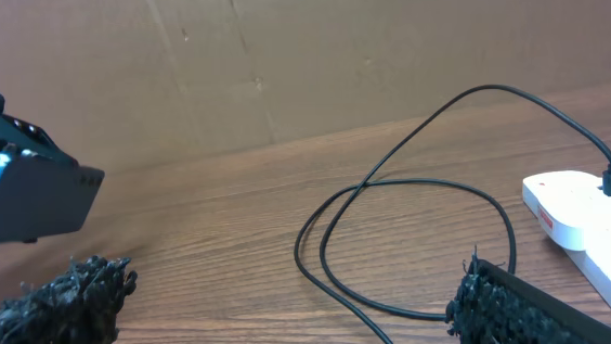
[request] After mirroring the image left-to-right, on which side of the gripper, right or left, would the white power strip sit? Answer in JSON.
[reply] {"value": "left"}
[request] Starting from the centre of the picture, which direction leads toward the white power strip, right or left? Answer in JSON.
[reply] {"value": "right"}
